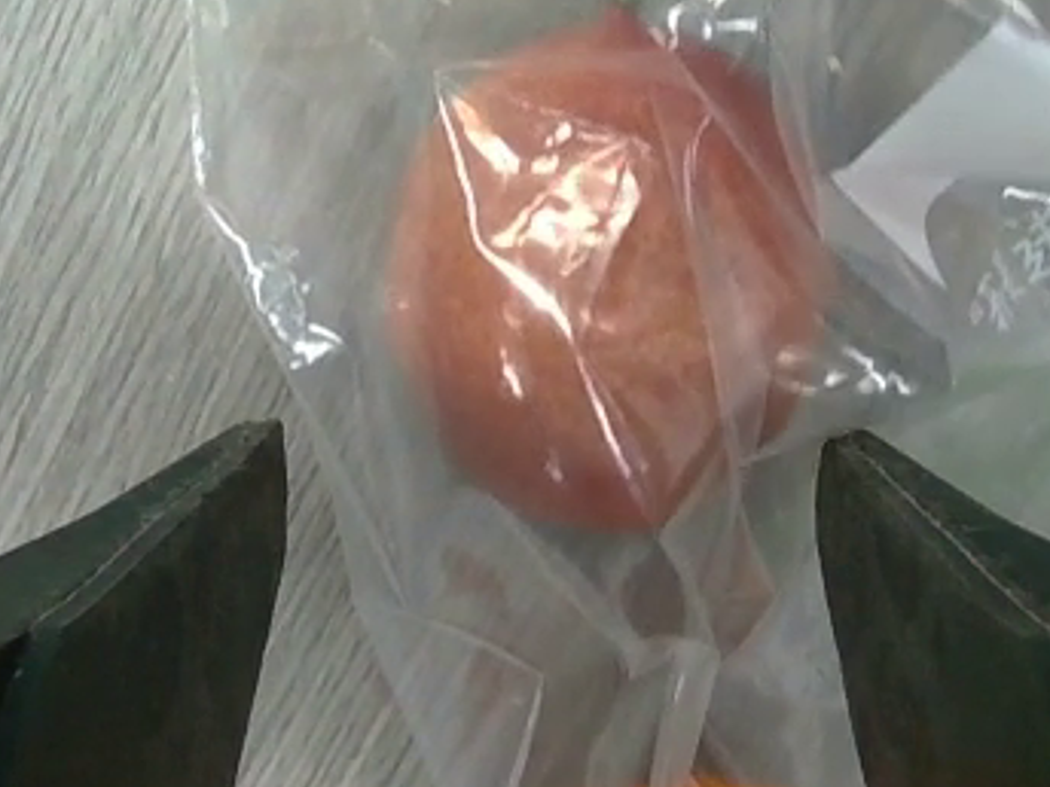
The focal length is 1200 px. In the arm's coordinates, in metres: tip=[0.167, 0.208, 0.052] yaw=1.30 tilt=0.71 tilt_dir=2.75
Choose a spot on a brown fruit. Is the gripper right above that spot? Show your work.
Brown fruit: at (611, 273)
Where the gripper would land: (543, 444)
Offset right in the image ≈ 0.009 m
Offset up in the image ≈ 0.022 m
Image right, in the arm's axes = (cos(yaw), sin(yaw)) = (cos(1.30), sin(1.30)) = (0.267, 0.964)
Image up, in the arm's axes = (-sin(yaw), cos(yaw)) = (-0.964, 0.267)
Move = offset right × image right + offset up × image up = 0.009 × (0.267, 0.964) + 0.022 × (-0.964, 0.267) = (-0.019, 0.015) m
Goal = tip + move = (0.167, 0.208) + (-0.019, 0.015) = (0.148, 0.223) m
Distance to move = √((-0.019)² + 0.015²) = 0.024 m
Lined up (within 0.02 m)? 0.024 ≥ 0.02, so no
